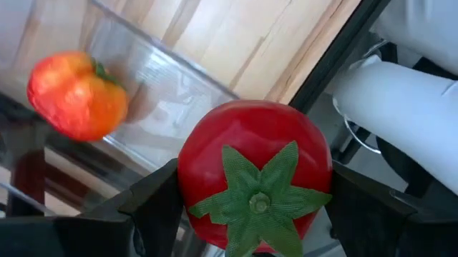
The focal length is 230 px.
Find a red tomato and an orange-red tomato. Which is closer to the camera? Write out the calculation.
Red tomato: pixel (253, 165), depth: about 7.9 cm
Orange-red tomato: pixel (75, 93), depth: about 18.4 cm
Comparison: 7.9 < 18.4
Answer: red tomato
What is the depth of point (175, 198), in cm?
9.0
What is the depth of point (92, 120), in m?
0.195
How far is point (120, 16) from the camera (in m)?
0.232
